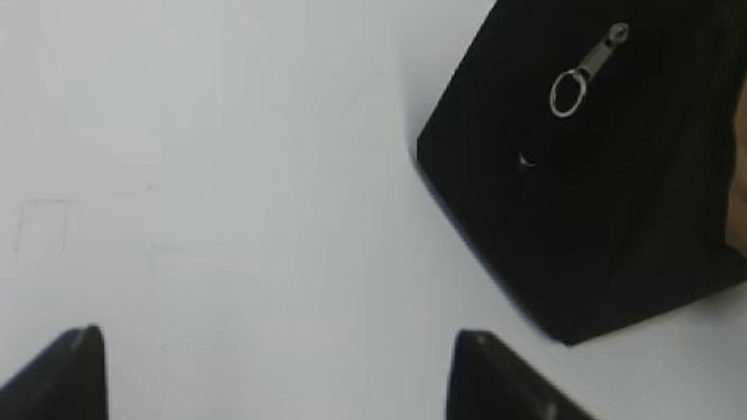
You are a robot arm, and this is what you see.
Counting only the direction the gripper points, the bag located at (x=578, y=140) is ahead of the jaw tips by 225 mm.
I need to move sideways to line up with the bag located at (x=578, y=140), and the move is 135 mm right.
